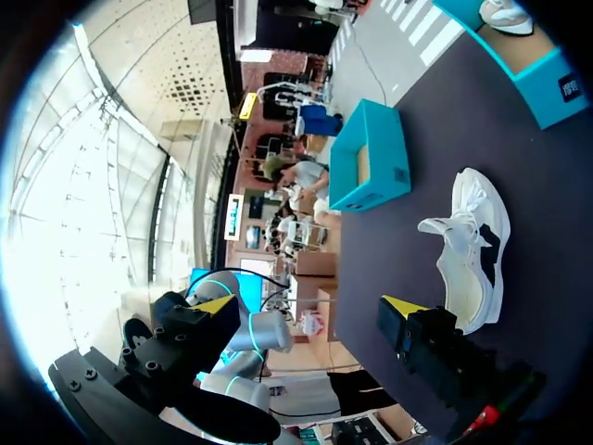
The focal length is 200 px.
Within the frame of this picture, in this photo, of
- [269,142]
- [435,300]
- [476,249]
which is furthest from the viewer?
[269,142]

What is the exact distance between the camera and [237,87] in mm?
5147

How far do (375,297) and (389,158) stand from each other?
46.1 cm

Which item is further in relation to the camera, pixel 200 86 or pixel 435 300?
pixel 200 86

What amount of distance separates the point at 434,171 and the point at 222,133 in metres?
7.312

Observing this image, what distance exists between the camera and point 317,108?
321.7 cm

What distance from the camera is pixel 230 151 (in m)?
6.387

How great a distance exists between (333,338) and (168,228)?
5.412 meters

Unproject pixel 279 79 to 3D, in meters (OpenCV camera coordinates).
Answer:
(-1.022, -5.073, 5.190)

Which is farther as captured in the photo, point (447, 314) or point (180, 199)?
point (180, 199)

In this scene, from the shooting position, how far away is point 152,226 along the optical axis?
13.940ft

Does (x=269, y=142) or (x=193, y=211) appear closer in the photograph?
(x=193, y=211)

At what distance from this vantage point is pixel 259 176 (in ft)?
22.000

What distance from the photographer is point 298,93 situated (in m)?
4.178

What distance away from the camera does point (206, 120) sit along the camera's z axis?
201.80 inches

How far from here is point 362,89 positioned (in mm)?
2452

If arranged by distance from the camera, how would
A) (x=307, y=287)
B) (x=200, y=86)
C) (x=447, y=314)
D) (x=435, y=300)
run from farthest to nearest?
1. (x=200, y=86)
2. (x=307, y=287)
3. (x=435, y=300)
4. (x=447, y=314)

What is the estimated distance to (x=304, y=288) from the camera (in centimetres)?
267.7

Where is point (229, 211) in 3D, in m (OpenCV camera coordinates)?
(-2.776, -0.563, 6.368)

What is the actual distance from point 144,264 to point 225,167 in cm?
433.3

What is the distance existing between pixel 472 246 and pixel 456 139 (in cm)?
26.8

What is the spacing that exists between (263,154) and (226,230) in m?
3.019

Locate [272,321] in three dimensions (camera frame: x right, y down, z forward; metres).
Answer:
(-0.087, 0.221, 0.421)
